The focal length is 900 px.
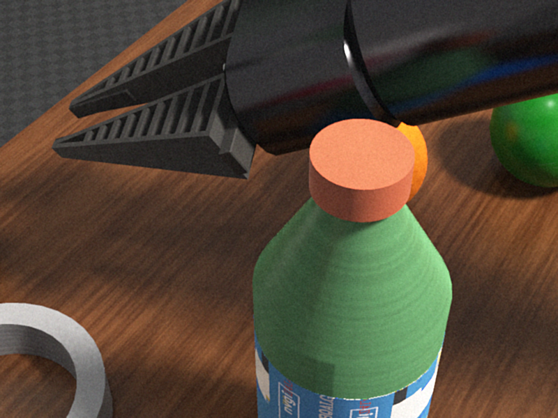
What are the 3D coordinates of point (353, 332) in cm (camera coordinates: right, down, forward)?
(2.3, 3.7, 27.2)

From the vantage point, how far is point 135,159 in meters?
0.384

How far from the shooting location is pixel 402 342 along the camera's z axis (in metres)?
0.276

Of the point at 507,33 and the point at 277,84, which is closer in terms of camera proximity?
the point at 507,33

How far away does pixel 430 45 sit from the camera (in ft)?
0.974

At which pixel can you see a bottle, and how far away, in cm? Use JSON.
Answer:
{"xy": [351, 288], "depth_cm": 26.8}

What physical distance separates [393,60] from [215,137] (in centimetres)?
7.6

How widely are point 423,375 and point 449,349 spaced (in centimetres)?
15.0

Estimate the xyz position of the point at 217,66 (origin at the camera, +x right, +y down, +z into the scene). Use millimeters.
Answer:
(-27, -61, 387)

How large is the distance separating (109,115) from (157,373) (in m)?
0.199

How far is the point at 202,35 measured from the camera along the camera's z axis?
39.2 cm

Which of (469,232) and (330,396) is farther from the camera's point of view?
(469,232)

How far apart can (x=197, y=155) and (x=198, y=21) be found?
0.075 meters

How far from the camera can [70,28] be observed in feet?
7.241

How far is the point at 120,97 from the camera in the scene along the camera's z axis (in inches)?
16.27

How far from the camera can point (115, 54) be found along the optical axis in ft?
6.994

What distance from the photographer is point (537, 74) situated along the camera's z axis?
0.293 m

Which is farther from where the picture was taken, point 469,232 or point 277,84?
point 469,232
